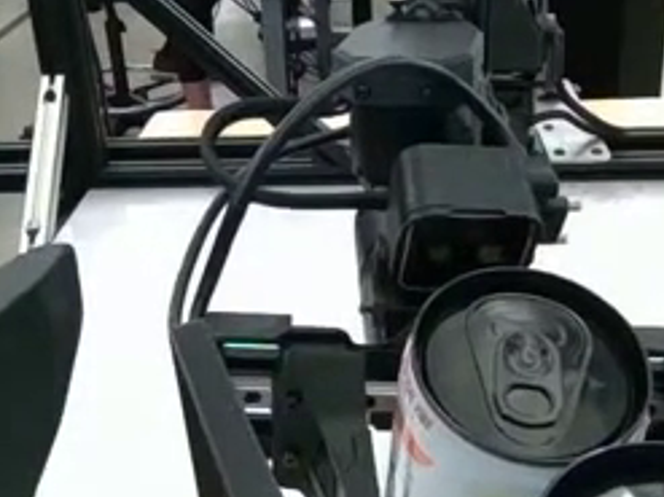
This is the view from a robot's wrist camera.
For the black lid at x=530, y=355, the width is 2.1 inches.
